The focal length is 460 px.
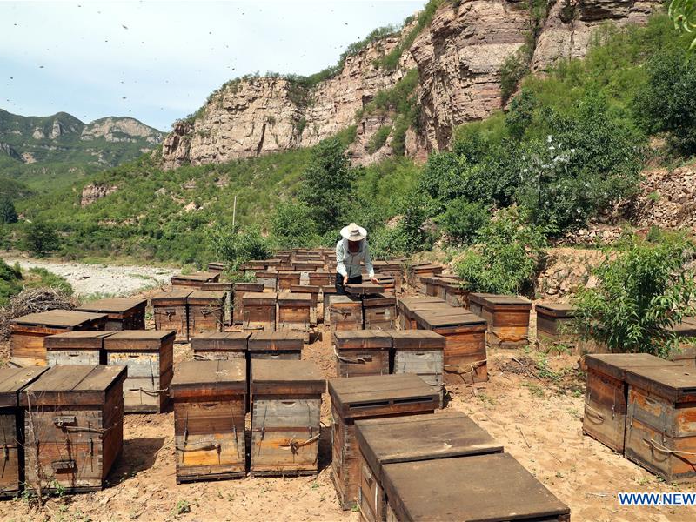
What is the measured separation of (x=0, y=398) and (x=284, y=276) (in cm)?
937

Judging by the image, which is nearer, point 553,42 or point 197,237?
point 553,42

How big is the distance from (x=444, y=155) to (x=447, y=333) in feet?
67.9

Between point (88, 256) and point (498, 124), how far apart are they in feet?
137

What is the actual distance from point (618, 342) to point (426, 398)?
13.0 ft

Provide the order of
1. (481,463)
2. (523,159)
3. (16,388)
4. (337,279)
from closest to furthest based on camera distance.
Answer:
(481,463), (16,388), (337,279), (523,159)

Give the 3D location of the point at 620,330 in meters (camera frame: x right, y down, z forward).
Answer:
(3.96, 1.00, 6.51)

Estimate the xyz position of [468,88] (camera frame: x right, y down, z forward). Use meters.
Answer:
(8.63, -12.34, 32.44)

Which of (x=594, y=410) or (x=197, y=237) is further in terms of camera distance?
(x=197, y=237)

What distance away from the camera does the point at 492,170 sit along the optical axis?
21.1 metres

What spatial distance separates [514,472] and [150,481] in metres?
3.62

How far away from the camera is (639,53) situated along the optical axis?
1019 inches

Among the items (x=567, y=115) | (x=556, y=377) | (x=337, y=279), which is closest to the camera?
(x=556, y=377)

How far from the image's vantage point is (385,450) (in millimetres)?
3285

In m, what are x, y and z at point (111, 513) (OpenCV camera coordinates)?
(-2.11, 2.26, 4.18)

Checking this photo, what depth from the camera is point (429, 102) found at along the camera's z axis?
38252mm

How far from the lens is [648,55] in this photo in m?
25.3

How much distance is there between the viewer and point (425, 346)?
604 cm

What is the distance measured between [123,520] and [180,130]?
258 feet

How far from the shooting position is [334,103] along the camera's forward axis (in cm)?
6504

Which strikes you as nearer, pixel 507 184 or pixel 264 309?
pixel 264 309

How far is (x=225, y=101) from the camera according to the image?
72397 mm

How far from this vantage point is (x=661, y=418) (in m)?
4.31
